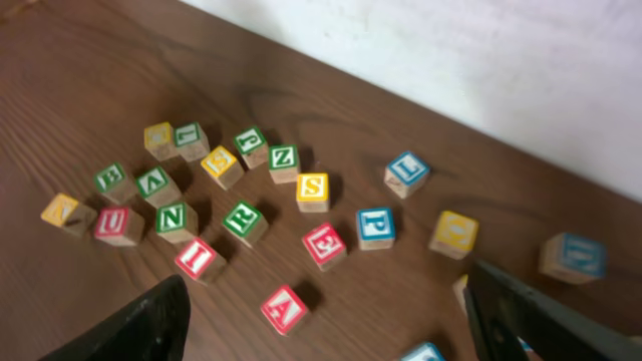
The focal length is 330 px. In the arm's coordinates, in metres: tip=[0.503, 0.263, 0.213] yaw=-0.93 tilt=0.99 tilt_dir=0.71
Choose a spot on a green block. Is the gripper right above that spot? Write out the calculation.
Green block: pixel (242, 219)
Going straight down, the gripper lands at: (341, 354)
Gap right in the picture ≈ -0.091 m
Gap up in the picture ≈ 0.113 m
Picture right, in the arm's axes = (cos(yaw), sin(yaw)) = (cos(-0.93), sin(-0.93)) = (0.598, -0.802)
Picture up, in the arm's axes = (-sin(yaw), cos(yaw)) = (0.802, 0.598)
Move = gap right × picture right + gap up × picture up = -0.091 × (0.598, -0.802) + 0.113 × (0.802, 0.598) = (0.036, 0.141) m
Target = tip + move = (0.503, 0.263) + (0.036, 0.141) = (0.539, 0.404) m
Distance to move = √(0.036² + 0.141²) = 0.146 m
Lined up (within 0.02 m)? 0.146 ≥ 0.02, so no
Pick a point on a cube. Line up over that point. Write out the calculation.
Cube: pixel (375, 224)
Going straight down, the gripper lands at: (341, 354)
Gap right in the picture ≈ 0.035 m
Gap up in the picture ≈ 0.104 m
Picture right, in the arm's axes = (cos(yaw), sin(yaw)) = (cos(-0.93), sin(-0.93)) = (0.598, -0.802)
Picture up, in the arm's axes = (-sin(yaw), cos(yaw)) = (0.802, 0.598)
Move = gap right × picture right + gap up × picture up = 0.035 × (0.598, -0.802) + 0.104 × (0.802, 0.598) = (0.104, 0.034) m
Target = tip + move = (0.503, 0.263) + (0.104, 0.034) = (0.607, 0.297) m
Distance to move = √(0.104² + 0.034²) = 0.109 m
Lined up already (within 0.02 m)? 0.109 ≥ 0.02, so no
